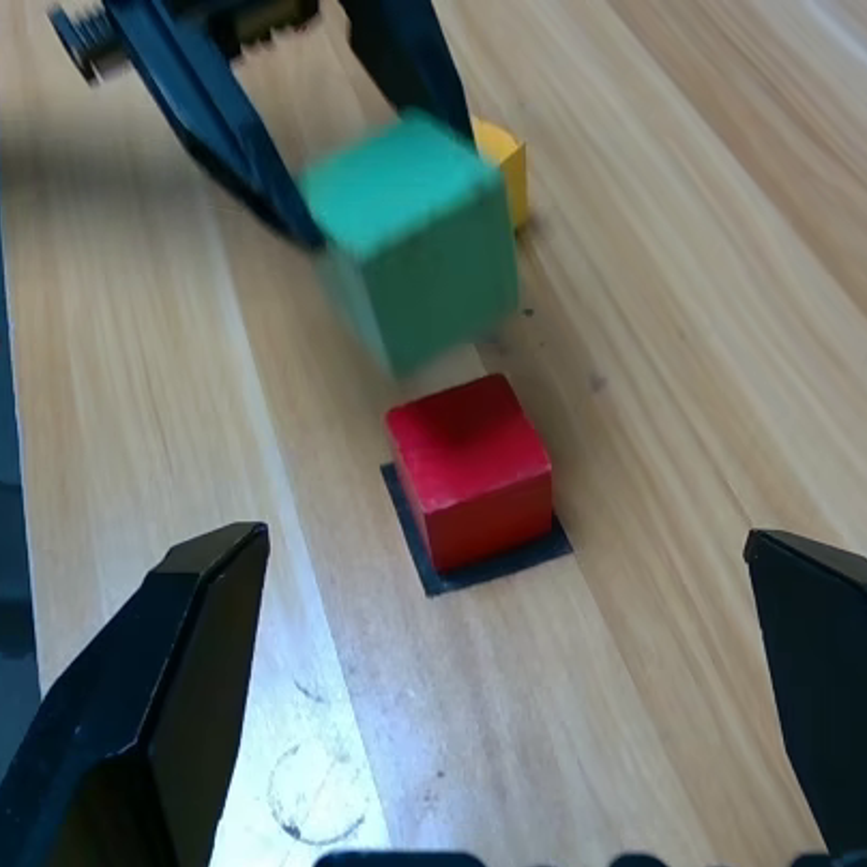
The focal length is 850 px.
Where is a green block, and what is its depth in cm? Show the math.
Position in the image: (408, 204)
Endpoints: (367, 140), (469, 338)
Size in the image = √((469 − 367)² + (338 − 140)²) = 223 px
Actual size ≈ 5.5 cm
Distance = focal length × actual size / size in the image = 850 × 5.5 / 223 = 21.0 cm
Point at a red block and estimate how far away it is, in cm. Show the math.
Position in the image: (475, 466)
Endpoints: (445, 391), (505, 550)
Size in the image = √((505 − 445)² + (550 − 391)²) = 170 px
Actual size ≈ 5.3 cm
Distance = focal length × actual size / size in the image = 850 × 5.3 / 170 = 26.5 cm
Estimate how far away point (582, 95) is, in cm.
39.2
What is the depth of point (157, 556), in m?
0.28
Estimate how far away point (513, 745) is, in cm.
24.1
